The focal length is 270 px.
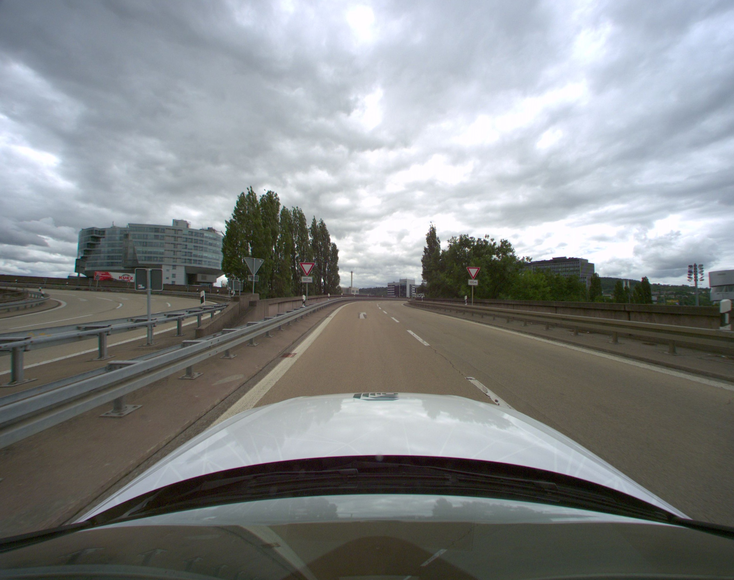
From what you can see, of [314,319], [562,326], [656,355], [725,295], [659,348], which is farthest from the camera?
[314,319]

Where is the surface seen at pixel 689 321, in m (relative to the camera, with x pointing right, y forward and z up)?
(7.56, 6.54, -0.78)

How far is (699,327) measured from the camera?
5236mm

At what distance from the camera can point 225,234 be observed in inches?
1310

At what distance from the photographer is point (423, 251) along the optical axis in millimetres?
56938

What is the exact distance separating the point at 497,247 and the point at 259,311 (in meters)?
26.9

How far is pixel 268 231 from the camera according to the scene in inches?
1423

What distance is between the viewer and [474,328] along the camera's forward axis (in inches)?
431

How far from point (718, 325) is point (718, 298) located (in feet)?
1.63

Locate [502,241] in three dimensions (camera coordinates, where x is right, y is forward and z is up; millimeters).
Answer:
(14193, 29991, 5038)

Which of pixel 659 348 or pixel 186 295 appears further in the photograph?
pixel 186 295

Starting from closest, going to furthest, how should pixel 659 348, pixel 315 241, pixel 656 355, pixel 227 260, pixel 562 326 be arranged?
1. pixel 656 355
2. pixel 659 348
3. pixel 562 326
4. pixel 227 260
5. pixel 315 241

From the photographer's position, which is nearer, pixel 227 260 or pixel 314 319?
pixel 314 319

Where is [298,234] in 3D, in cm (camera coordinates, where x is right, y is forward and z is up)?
(-1393, 5181, 995)

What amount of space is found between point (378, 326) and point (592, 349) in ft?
23.5

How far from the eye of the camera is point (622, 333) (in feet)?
27.0

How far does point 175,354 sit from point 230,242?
3372cm

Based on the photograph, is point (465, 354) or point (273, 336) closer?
point (465, 354)

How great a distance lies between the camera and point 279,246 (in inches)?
1711

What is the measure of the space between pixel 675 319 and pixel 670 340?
0.89 meters

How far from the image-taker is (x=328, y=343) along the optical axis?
8.08 m

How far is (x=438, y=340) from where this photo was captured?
8.31 metres

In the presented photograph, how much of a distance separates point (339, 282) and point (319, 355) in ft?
178
